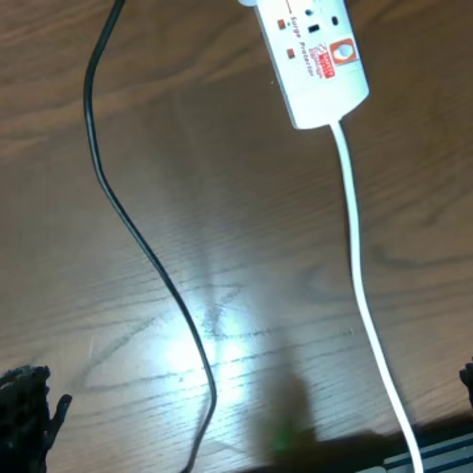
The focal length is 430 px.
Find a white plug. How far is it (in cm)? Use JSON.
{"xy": [308, 32], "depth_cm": 32.5}
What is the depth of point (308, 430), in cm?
42.9
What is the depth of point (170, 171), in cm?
36.9
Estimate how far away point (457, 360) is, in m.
0.417
